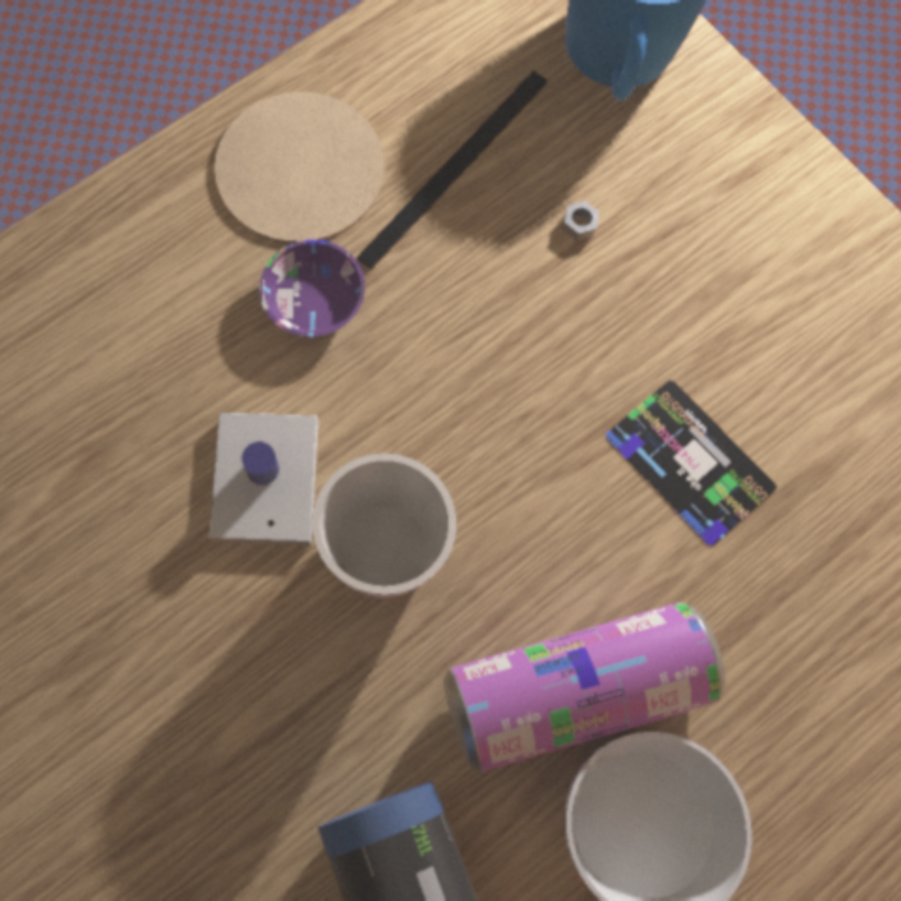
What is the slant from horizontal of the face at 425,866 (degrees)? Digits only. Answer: 24
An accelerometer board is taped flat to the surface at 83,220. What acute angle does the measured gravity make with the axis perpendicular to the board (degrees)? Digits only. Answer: 0
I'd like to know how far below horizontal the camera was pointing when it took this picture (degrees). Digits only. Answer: 73
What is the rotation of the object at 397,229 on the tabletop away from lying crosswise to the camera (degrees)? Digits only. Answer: 51
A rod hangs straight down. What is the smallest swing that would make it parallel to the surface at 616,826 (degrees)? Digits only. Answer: 90
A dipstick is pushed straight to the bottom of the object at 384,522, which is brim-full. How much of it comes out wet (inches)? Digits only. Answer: 2.5
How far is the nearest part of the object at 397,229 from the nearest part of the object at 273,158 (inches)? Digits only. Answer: 0.6
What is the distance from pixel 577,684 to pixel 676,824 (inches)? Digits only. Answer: 3.9
